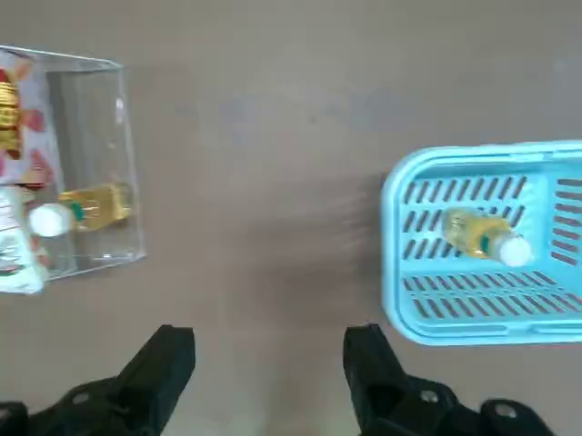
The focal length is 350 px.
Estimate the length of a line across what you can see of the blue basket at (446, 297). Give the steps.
Physical size ~ 23.0 cm
Edges: (481, 146), (483, 343)
Apparent size = sqrt((483 - 481)**2 + (343 - 146)**2) = 197 px
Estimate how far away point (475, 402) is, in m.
0.63
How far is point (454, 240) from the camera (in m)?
0.53
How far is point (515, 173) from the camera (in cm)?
55.0
